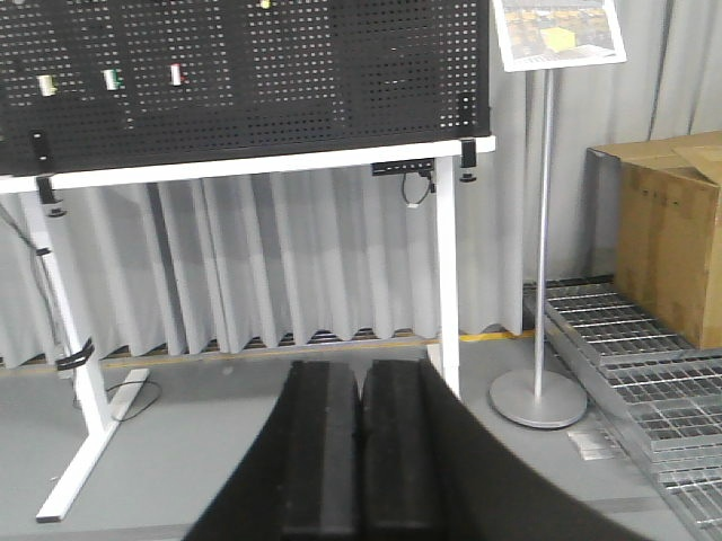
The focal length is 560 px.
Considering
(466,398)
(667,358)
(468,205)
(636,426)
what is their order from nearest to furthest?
(636,426), (667,358), (466,398), (468,205)

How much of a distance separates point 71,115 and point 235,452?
0.962 metres

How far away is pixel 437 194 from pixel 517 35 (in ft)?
1.326

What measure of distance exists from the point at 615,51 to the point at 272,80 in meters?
0.796

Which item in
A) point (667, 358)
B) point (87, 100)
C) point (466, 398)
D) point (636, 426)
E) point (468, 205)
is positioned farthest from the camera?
point (468, 205)

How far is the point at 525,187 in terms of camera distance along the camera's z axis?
1966 mm

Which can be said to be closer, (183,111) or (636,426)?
(183,111)

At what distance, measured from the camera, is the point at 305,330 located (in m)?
2.052

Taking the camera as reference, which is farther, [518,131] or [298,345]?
[298,345]

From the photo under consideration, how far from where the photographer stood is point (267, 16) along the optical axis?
107.4cm

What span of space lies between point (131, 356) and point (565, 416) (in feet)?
4.984

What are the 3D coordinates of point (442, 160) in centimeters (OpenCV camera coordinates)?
(19.9, -22.8, 136.7)

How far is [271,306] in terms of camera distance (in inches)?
79.48

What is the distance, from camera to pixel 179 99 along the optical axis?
1118 mm

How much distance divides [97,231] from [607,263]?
1.876 m

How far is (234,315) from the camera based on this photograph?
200.6 cm

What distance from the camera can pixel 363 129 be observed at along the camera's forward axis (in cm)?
115.3

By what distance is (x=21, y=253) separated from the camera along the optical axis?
1940 millimetres

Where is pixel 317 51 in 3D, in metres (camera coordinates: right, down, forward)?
(-0.085, -0.397, 1.098)

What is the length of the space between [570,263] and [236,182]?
1.290 m

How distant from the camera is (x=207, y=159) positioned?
1.161 meters

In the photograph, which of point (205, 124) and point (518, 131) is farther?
point (518, 131)

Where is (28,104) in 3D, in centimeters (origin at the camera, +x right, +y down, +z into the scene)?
(-65.4, -29.6, 111.4)
